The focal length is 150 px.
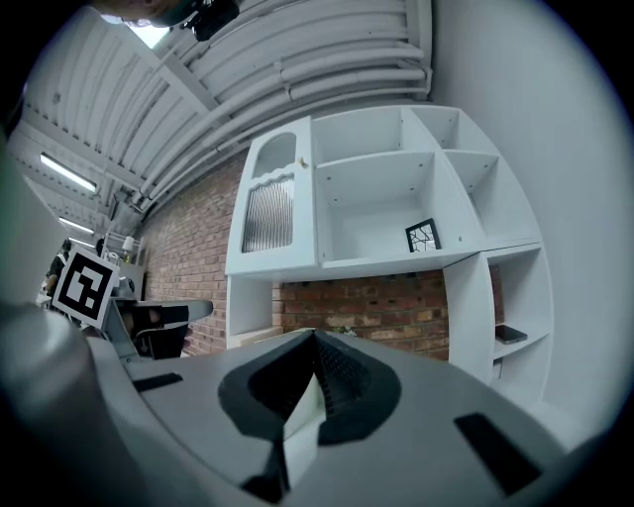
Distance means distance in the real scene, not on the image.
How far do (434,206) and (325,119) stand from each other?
1.815ft

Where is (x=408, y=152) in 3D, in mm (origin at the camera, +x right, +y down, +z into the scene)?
(274, -305, 357)

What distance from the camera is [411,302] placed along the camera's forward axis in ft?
1.692

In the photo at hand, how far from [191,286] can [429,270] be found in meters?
1.435

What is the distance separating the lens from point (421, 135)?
378mm

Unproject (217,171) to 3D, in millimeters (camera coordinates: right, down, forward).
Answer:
(-980, -817, 1208)

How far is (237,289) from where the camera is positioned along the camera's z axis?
1.448 ft

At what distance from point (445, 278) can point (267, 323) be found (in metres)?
0.690

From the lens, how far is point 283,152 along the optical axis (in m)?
0.522

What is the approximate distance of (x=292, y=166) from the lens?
1.444 ft

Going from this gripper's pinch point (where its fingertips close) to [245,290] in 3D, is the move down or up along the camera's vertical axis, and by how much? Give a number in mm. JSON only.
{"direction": "down", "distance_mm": 70}

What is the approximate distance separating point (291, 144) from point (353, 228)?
43.6 centimetres

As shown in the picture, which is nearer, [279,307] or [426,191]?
[426,191]

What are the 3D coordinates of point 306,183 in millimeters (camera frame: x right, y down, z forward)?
(-29, -202, 403)

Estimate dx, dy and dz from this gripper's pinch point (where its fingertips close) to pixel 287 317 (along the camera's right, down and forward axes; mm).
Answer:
(-126, 233, 539)

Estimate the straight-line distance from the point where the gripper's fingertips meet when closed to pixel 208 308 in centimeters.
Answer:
14.2

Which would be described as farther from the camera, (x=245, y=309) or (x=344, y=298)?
(x=344, y=298)

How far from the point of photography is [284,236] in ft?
1.287

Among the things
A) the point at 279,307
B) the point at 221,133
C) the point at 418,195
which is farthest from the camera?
the point at 221,133

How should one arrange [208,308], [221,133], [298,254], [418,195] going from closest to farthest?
[208,308] → [298,254] → [418,195] → [221,133]

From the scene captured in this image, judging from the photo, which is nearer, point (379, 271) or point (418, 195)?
point (379, 271)

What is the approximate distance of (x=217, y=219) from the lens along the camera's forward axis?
98.2 centimetres

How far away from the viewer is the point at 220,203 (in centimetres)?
102.6

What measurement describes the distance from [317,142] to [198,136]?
59.22 inches

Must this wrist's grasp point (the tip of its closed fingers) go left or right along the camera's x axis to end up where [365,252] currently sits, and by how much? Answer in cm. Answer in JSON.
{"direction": "right", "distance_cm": 19.2}

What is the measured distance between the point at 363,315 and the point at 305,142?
68.7cm

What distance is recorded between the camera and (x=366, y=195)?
56.0cm
